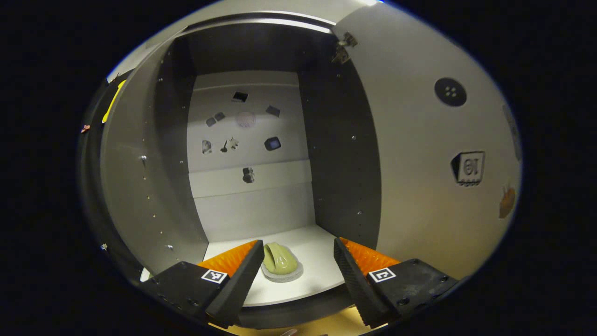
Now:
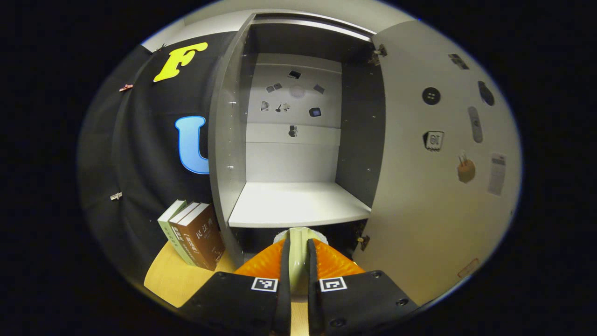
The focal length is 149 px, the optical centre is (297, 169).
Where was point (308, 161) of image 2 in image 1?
[276, 209]
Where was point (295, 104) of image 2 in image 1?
[245, 137]
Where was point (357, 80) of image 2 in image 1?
[320, 90]
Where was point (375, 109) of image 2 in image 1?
[356, 127]
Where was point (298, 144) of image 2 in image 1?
[258, 191]
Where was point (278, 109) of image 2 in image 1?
[223, 148]
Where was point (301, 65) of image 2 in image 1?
[246, 83]
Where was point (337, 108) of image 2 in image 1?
[300, 133]
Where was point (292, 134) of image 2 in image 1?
[247, 179]
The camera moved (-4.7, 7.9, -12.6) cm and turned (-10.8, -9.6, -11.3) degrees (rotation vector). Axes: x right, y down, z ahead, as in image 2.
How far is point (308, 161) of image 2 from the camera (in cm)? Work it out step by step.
In image 1: (276, 209)
Lens distortion: too large to triangulate
Estimated depth ≈ 57.1 cm
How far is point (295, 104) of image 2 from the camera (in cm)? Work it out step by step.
In image 1: (245, 137)
Lens distortion: too large to triangulate
Estimated depth ≈ 51.1 cm
